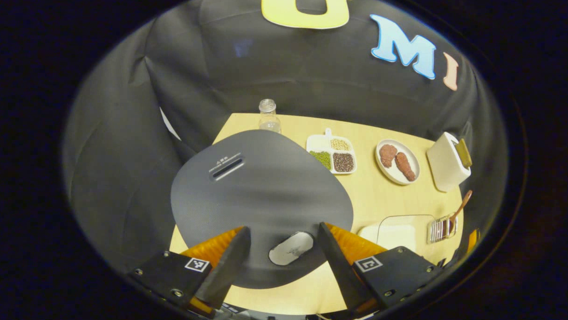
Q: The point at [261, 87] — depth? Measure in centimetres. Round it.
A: 55
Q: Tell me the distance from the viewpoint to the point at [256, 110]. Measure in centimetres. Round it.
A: 65
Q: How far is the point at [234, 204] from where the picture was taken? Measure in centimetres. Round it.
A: 17
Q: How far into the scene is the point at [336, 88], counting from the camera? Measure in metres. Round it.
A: 0.52
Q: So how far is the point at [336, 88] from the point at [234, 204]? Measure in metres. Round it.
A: 0.60
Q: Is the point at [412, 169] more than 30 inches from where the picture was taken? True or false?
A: false
